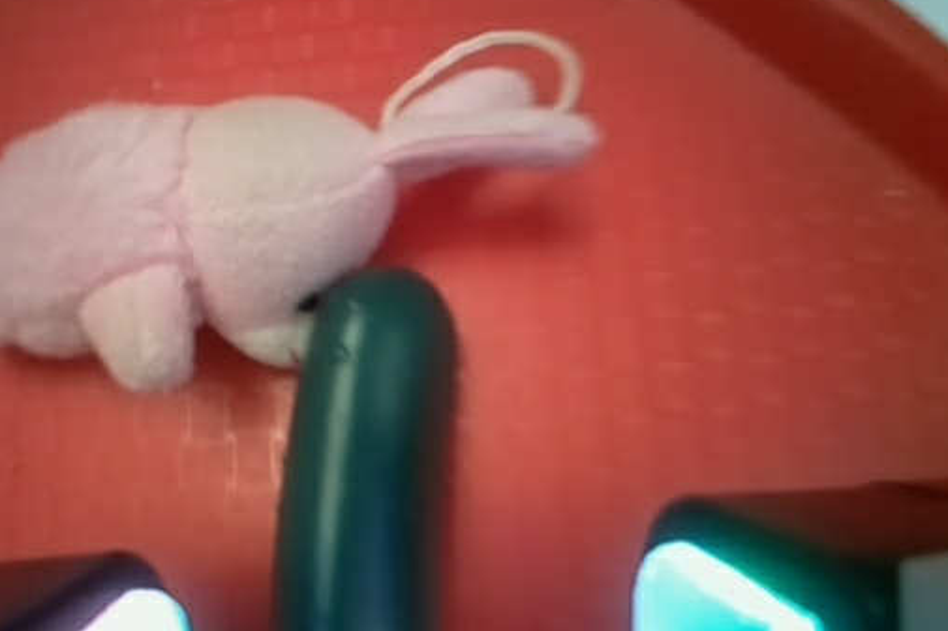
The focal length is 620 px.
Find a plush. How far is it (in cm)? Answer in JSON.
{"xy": [130, 222], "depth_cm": 8.0}
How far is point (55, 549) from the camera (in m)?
0.106
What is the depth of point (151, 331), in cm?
7.9
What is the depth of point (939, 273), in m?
0.111
